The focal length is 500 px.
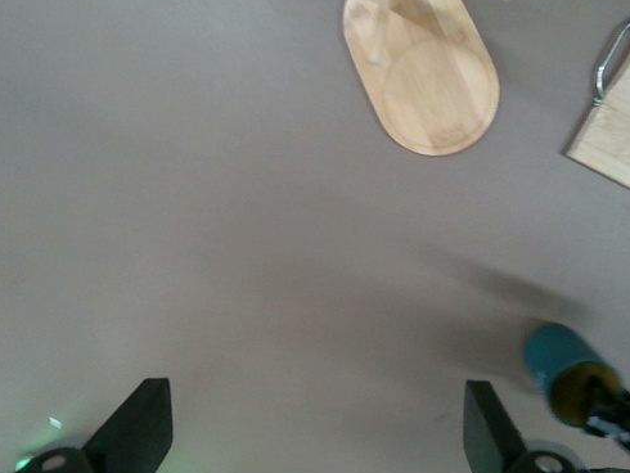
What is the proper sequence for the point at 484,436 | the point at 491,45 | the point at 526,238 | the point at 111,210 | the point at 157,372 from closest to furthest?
1. the point at 484,436
2. the point at 491,45
3. the point at 526,238
4. the point at 111,210
5. the point at 157,372

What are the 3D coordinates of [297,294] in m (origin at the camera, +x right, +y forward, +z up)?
(-0.021, 0.627, -0.072)

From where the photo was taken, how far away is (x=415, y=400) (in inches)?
25.29

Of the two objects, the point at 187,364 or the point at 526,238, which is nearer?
the point at 526,238

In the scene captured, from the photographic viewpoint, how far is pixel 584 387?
0.484 metres

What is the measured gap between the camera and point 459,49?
0.533m

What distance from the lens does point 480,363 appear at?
0.622 m

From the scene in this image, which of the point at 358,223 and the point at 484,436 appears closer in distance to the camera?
the point at 484,436

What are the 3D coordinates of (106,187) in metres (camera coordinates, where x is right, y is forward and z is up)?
(-0.253, 0.621, 0.061)

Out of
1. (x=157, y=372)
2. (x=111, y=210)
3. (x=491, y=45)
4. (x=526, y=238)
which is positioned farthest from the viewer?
(x=157, y=372)

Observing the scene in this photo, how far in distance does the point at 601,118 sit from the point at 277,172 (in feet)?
1.219

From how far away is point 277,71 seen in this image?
1.865ft

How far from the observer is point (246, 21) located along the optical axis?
56.0 cm

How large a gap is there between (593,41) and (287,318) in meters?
0.481

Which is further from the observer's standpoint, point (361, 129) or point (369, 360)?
point (369, 360)

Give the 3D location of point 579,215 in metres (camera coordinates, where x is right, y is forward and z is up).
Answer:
(0.313, 0.567, 0.025)

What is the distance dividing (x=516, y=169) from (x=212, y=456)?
1.789 feet

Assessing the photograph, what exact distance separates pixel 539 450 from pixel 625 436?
41.2 centimetres

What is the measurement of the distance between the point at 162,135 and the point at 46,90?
0.480 ft

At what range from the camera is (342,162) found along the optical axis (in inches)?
22.98

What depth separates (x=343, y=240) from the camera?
60.5cm

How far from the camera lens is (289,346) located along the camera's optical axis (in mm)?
644

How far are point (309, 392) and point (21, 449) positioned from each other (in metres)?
0.413
